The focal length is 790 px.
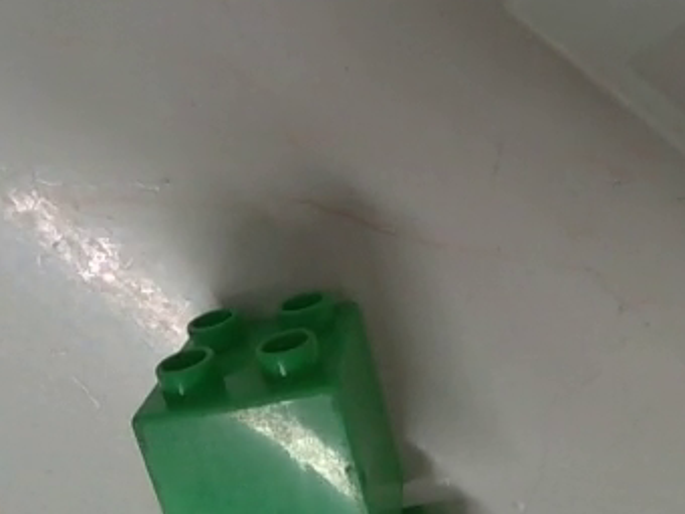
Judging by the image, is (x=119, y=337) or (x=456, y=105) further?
(x=119, y=337)

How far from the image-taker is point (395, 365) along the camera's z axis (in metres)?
0.145

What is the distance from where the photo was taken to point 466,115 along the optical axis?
0.129 m

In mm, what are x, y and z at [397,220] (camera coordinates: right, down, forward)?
(10, -6, 136)

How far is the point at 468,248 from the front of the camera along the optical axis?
13.6 centimetres

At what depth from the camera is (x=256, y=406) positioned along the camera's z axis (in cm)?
11.5

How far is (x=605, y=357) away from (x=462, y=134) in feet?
0.157

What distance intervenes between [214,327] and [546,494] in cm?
7.1

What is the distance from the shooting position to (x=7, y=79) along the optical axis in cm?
13.6

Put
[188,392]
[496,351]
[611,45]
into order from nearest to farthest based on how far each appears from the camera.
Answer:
[611,45] → [188,392] → [496,351]

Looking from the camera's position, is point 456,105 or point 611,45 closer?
point 611,45

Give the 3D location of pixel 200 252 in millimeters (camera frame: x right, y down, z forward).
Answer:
(-25, -1, 142)

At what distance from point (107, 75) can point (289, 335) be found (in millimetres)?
54

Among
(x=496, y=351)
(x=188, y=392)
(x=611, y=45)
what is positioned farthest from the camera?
(x=496, y=351)

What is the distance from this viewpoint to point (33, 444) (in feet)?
0.521

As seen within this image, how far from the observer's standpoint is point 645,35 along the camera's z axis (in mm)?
88

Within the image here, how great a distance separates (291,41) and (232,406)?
0.192 ft

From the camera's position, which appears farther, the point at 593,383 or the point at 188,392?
the point at 593,383

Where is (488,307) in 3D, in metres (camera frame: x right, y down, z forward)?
(0.026, 0.009, 0.139)

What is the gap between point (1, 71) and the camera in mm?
135

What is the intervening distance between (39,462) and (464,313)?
0.089 meters

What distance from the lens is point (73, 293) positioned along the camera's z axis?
14.7cm
